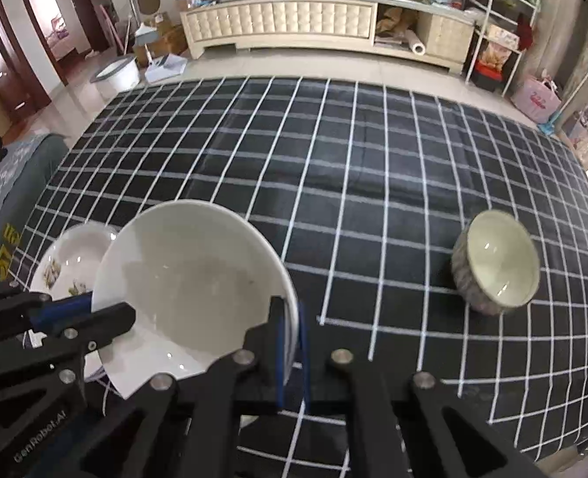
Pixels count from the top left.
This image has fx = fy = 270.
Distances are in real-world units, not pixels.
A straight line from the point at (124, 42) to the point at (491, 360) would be 247 cm long.
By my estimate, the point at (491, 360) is 20 cm from the camera.
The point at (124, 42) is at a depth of 132 cm.
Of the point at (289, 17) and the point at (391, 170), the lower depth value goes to the point at (391, 170).
